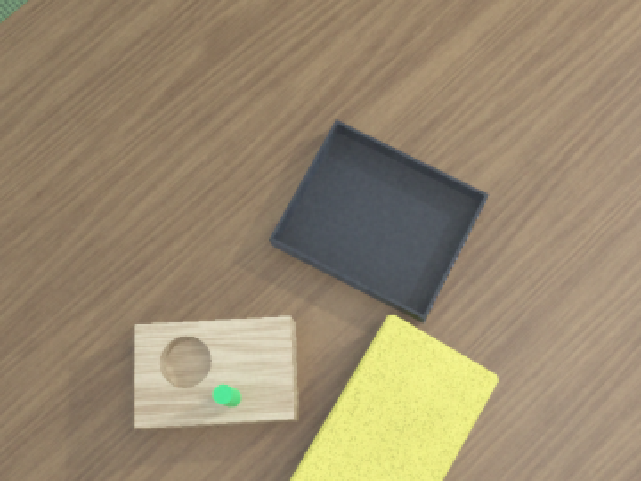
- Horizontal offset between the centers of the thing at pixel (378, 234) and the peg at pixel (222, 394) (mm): 130 mm
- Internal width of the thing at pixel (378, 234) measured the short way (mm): 78 mm
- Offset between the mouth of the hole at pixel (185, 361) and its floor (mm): 15 mm
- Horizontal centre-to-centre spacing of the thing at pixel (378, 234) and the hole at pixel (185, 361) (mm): 134 mm
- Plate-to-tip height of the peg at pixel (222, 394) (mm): 29 mm
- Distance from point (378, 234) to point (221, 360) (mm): 117 mm
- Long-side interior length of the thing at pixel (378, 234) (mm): 96 mm
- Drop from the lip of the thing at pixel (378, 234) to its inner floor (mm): 15 mm
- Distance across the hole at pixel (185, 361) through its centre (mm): 28 mm
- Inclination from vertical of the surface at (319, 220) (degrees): 90 deg
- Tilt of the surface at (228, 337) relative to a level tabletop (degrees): 0 deg
